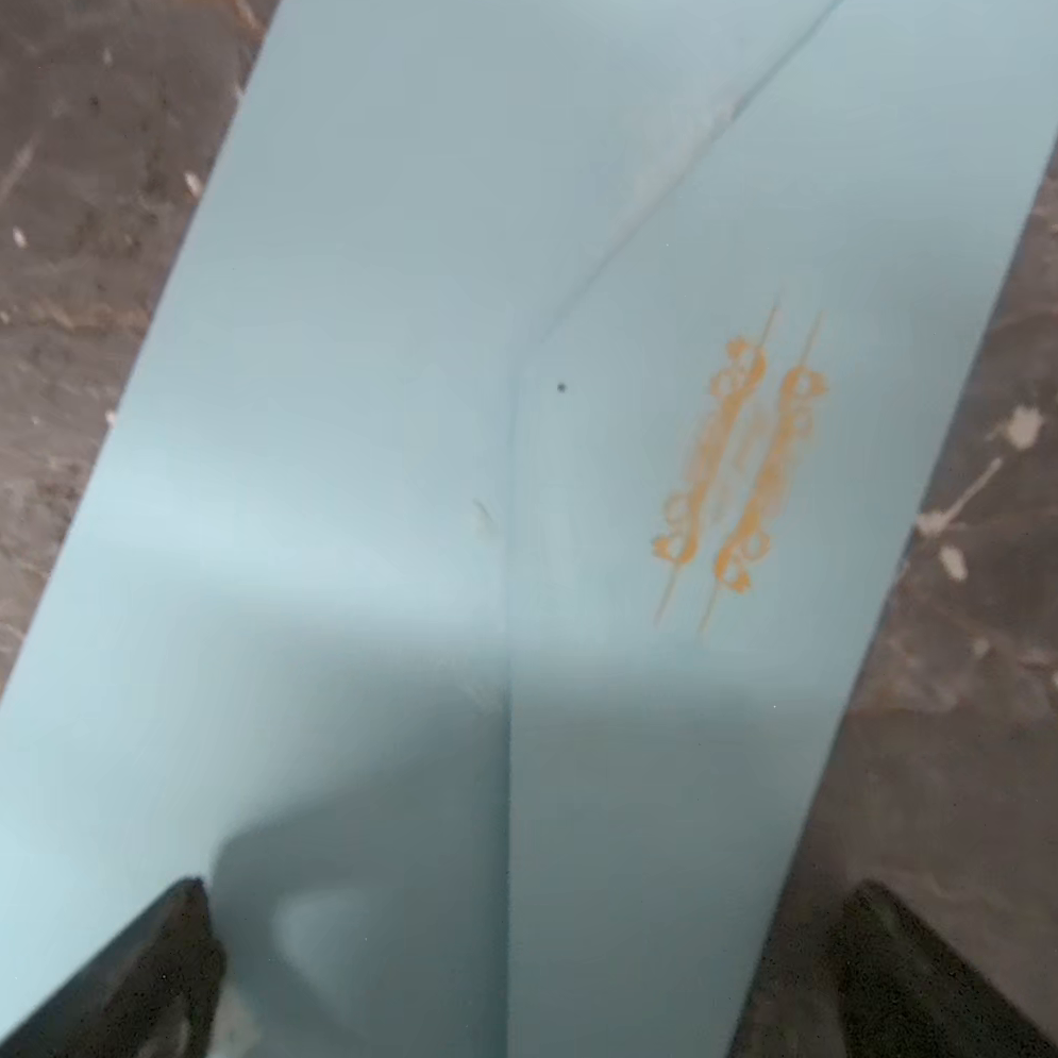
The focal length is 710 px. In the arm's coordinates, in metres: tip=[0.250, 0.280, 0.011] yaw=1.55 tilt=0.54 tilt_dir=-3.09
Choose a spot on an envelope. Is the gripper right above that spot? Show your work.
Envelope: at (395, 421)
Going straight down, the gripper lands at: (523, 903)
Error right in the image ≈ -0.018 m
Error up in the image ≈ 0.062 m
Image right, in the arm's axes = (cos(yaw), sin(yaw)) = (cos(1.55), sin(1.55)) = (0.021, 1.000)
Image up, in the arm's axes = (-sin(yaw), cos(yaw)) = (-1.000, 0.021)
Move = error right × image right + error up × image up = -0.018 × (0.021, 1.000) + 0.062 × (-1.000, 0.021) = (-0.062, -0.017) m
Target = tip + move = (0.250, 0.280) + (-0.062, -0.017) = (0.188, 0.263) m
Length of the move = √((-0.062)² + (-0.017)²) = 0.064 m
Lined up (within 0.02 m)? 0.064 ≥ 0.02, so no
